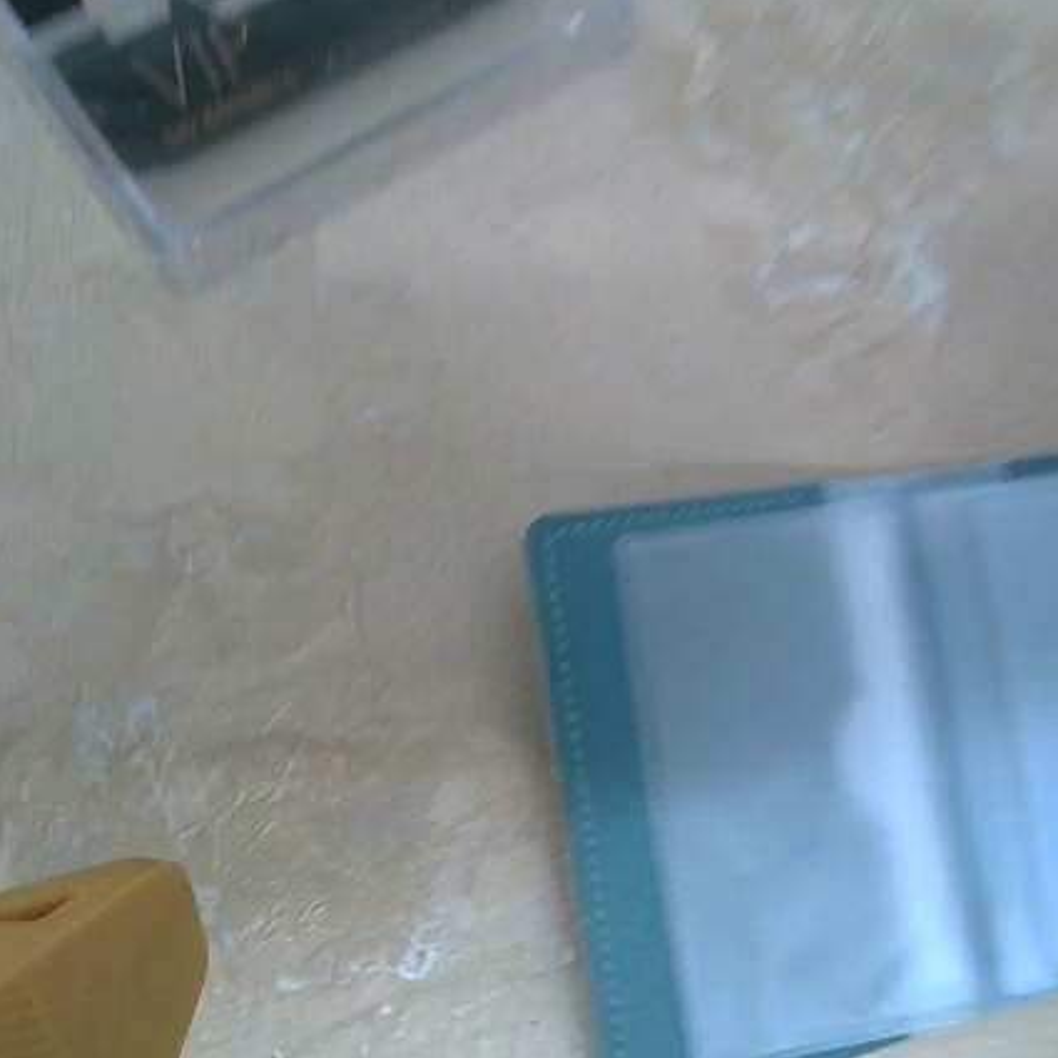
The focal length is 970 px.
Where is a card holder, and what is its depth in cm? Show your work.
Location: (894, 735)
Edges: (864, 484), (931, 1025)
Size in the image = √((931 - 864)² + (1025 - 484)²) = 545 px
Actual size ≈ 10.0 cm
Depth = focal length × actual size / size in the image = 970 × 10.0 / 545 = 17.8 cm
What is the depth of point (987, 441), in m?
0.20
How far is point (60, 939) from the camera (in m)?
0.08
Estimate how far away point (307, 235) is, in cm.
18.1
